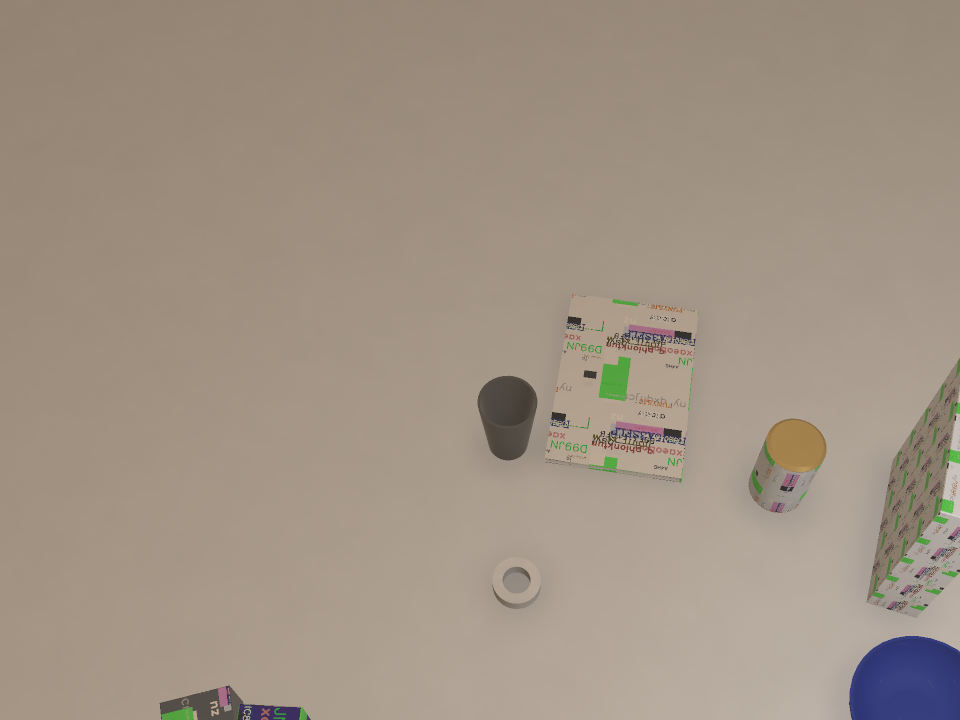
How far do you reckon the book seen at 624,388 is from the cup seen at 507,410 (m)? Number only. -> 0.16
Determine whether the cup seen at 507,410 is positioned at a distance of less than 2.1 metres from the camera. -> Yep.
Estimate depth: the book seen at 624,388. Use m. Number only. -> 1.43
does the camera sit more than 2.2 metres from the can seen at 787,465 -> Nope.
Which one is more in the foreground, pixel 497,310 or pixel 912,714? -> pixel 912,714
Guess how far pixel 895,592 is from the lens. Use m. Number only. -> 1.24
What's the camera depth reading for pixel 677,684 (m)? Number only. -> 1.25
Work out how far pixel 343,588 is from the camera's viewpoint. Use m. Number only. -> 1.32
